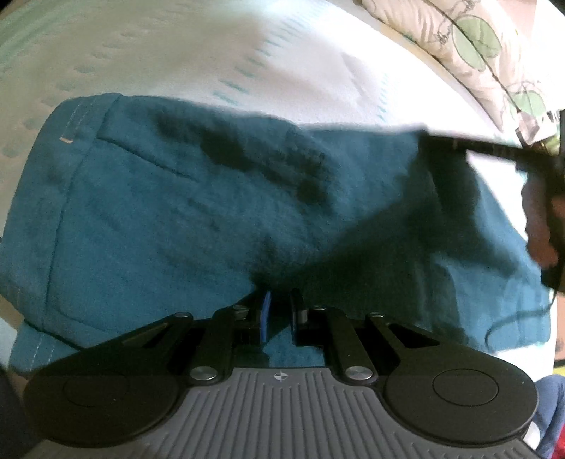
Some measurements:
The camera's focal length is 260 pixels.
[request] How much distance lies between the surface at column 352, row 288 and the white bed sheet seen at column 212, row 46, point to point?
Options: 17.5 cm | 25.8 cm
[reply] 25.8 cm
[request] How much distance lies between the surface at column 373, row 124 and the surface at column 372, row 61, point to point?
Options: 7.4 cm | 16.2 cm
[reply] 16.2 cm
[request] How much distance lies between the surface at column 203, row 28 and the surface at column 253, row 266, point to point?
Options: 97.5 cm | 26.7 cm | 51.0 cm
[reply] 26.7 cm
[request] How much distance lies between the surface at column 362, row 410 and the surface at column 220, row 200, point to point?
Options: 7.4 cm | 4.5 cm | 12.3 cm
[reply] 12.3 cm
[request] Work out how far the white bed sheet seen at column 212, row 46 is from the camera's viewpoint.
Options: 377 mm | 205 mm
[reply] 205 mm
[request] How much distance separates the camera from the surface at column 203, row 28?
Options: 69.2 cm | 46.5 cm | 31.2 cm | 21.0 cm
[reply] 21.0 cm
